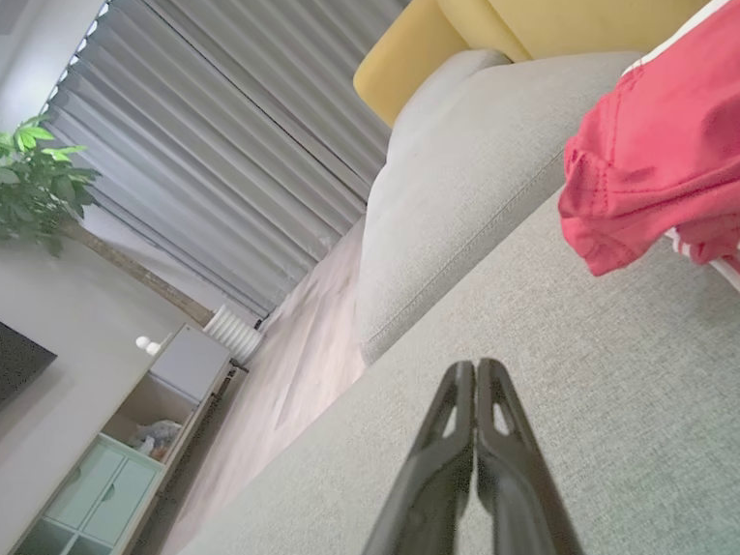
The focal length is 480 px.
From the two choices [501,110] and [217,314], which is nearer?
[501,110]

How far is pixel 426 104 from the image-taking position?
191.9cm

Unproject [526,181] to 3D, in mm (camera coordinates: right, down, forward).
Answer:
(186, -117, 562)

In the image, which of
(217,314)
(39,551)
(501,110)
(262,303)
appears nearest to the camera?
(501,110)

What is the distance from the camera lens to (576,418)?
181mm

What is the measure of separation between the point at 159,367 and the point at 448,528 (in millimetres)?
2980

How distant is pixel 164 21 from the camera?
350.3 cm

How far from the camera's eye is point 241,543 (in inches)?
15.30

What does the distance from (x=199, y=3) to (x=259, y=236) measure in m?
1.535

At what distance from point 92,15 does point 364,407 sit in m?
3.940

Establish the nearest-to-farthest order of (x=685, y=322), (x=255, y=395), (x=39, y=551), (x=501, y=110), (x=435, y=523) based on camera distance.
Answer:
(x=435, y=523)
(x=685, y=322)
(x=501, y=110)
(x=39, y=551)
(x=255, y=395)

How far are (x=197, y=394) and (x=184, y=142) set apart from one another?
1890 mm

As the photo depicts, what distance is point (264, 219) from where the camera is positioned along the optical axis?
3.966 metres

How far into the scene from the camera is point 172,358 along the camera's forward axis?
2893mm

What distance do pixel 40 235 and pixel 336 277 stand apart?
1.755m

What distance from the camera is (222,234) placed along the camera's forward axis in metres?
4.042

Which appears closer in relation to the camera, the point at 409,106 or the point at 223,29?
the point at 409,106

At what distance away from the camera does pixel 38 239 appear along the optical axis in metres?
3.278

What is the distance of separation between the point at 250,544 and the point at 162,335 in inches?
128.61

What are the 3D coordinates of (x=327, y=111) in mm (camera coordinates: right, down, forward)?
(-275, -1153, 3628)

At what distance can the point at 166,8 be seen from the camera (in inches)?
136.71

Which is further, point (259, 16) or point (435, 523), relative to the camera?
point (259, 16)

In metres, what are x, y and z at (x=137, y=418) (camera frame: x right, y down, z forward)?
(-1.262, 0.784, 2.832)
